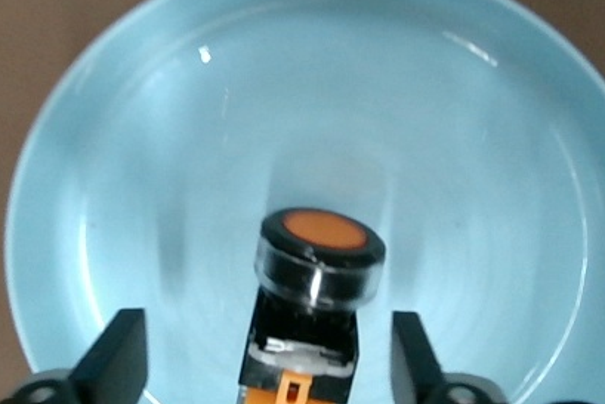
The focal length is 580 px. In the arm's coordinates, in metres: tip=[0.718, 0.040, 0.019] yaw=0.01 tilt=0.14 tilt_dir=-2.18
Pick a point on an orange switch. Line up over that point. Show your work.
Orange switch: pixel (302, 347)
Going straight down, the gripper lands at: (267, 354)
Offset right in the picture ≈ 0.012 m
Offset up in the picture ≈ 0.014 m
Picture right, in the arm's axes = (cos(yaw), sin(yaw)) = (cos(0.01), sin(0.01)) = (1.000, 0.010)
Picture up, in the arm's axes = (-sin(yaw), cos(yaw)) = (-0.010, 1.000)
Move = offset right × picture right + offset up × picture up = 0.012 × (1.000, 0.010) + 0.014 × (-0.010, 1.000) = (0.012, 0.014) m
New position = tip + move = (0.718, 0.040) + (0.012, 0.014) = (0.730, 0.054) m
Length of the move = √(0.012² + 0.014²) = 0.018 m
Lined up before moving (within 0.02 m)? 0.018 < 0.02, so yes
